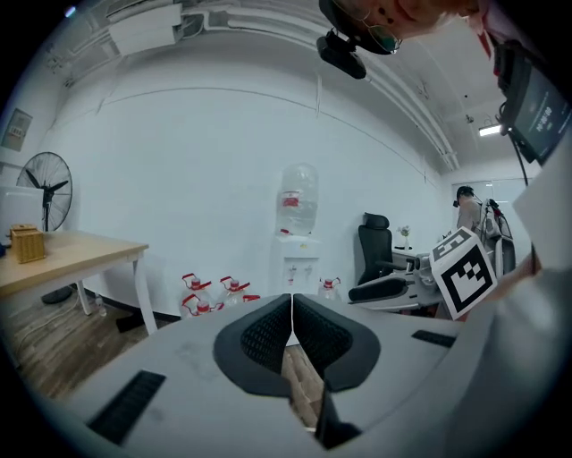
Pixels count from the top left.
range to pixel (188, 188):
80.6 centimetres
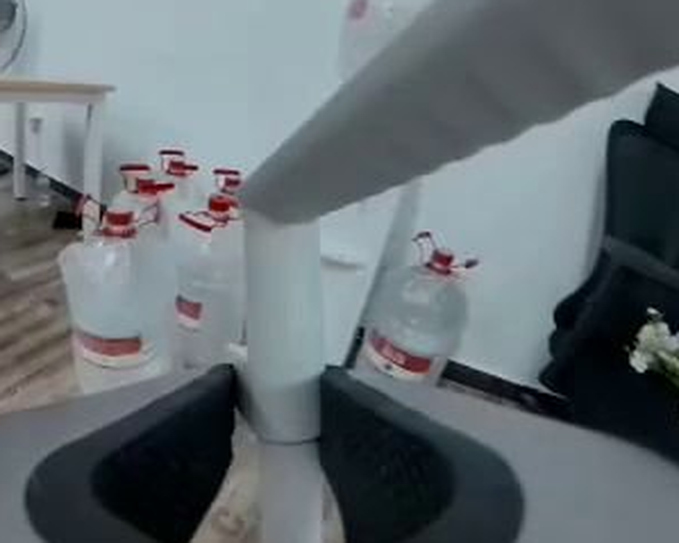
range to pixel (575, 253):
96.7 centimetres
